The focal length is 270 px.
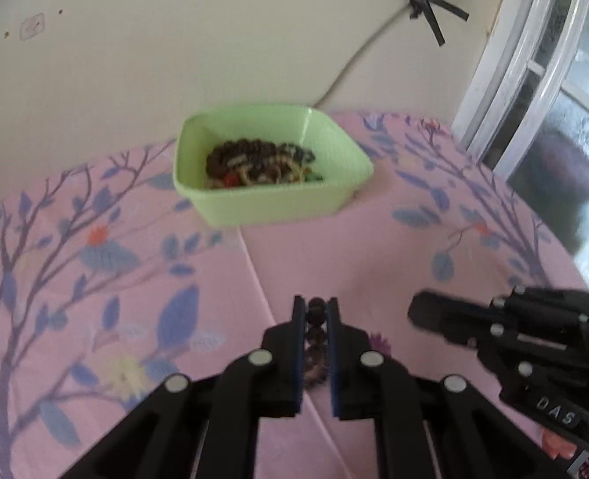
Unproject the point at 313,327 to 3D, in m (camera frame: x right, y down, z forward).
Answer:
(0.008, 0.040, 0.118)

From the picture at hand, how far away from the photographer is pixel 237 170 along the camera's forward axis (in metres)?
0.268

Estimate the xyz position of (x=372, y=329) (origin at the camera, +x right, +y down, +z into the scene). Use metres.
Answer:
(0.057, 0.066, 0.186)

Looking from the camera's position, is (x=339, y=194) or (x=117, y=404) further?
(x=339, y=194)

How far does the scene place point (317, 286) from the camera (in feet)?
0.675

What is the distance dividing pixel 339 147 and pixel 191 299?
212mm

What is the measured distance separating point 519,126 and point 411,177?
33.7 centimetres

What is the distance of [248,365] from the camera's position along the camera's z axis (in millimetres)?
76

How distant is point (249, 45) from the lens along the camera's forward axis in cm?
25.8

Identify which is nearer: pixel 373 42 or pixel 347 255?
pixel 347 255

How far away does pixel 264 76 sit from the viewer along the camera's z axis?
0.298 m

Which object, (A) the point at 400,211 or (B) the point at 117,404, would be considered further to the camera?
(A) the point at 400,211

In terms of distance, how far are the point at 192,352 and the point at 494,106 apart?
2.284 feet

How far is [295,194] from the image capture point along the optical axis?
21.1cm

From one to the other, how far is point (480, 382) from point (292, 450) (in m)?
0.155

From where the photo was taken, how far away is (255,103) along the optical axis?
1.066 ft

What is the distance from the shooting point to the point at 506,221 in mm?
301
